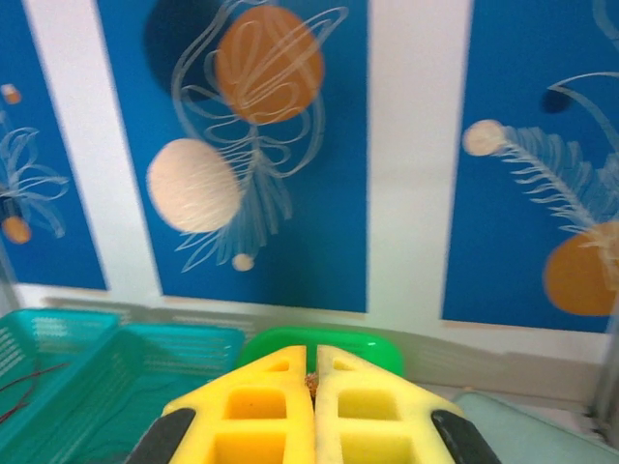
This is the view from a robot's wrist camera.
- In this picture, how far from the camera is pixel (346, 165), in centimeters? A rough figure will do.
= 58
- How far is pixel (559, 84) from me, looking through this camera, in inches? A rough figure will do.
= 19
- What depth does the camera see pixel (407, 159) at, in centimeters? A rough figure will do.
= 56
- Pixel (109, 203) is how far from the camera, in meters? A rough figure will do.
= 0.71
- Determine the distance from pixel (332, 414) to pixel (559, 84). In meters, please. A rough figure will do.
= 0.57
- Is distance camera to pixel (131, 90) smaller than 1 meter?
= Yes.
